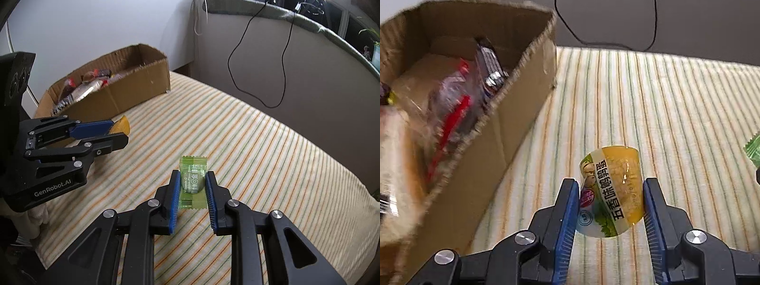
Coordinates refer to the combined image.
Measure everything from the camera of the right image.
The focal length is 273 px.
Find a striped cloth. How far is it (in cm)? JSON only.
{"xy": [704, 111], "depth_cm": 22.5}
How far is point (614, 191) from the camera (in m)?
0.12
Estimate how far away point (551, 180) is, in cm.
16.4
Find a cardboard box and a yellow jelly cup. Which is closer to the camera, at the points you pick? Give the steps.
Cardboard box: at (523, 106), depth ~ 15.9 cm
Yellow jelly cup: at (612, 190), depth ~ 11.5 cm
Compare the depths: 11.5 < 15.9
Closer to the camera: yellow jelly cup
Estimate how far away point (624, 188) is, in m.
0.12
